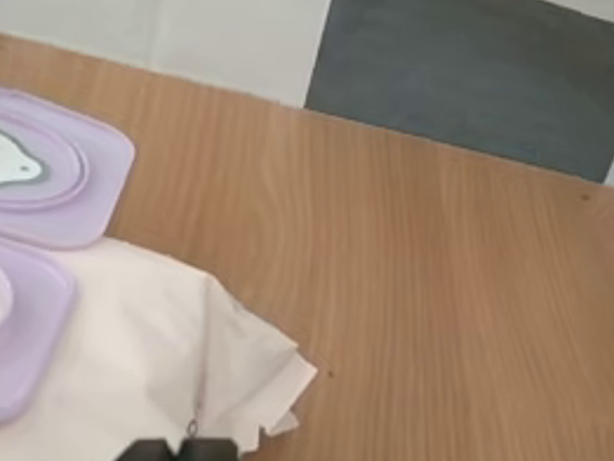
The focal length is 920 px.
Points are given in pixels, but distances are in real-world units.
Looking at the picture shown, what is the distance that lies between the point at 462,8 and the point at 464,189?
0.08m

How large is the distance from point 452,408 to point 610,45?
20.2cm

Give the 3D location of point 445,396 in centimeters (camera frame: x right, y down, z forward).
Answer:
(4.7, 5.6, 31.0)

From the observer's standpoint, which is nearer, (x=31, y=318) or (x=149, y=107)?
(x=31, y=318)

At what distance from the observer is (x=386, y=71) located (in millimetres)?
434

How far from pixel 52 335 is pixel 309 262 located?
166 mm

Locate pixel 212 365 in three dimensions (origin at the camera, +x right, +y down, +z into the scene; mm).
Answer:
(-24, 34, 229)

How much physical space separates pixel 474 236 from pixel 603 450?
112 millimetres

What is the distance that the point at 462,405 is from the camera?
12.14 inches

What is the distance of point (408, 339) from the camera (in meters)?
0.33

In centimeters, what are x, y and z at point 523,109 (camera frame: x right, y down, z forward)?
(10.3, -5.8, 43.9)

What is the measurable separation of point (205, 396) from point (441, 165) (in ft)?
0.78

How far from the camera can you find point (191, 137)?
15.56 inches

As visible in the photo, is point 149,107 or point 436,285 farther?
point 149,107

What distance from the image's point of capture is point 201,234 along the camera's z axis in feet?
1.13

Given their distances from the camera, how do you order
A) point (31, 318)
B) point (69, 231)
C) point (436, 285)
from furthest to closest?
point (436, 285)
point (69, 231)
point (31, 318)

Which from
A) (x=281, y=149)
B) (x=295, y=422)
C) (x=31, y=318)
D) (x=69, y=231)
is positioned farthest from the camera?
(x=281, y=149)

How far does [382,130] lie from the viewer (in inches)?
17.41

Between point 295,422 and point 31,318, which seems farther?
point 295,422

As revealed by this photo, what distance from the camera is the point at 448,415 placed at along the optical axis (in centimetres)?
30.4

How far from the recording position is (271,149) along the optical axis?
403 millimetres

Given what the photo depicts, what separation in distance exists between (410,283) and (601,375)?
0.256 feet

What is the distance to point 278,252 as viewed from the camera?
347mm
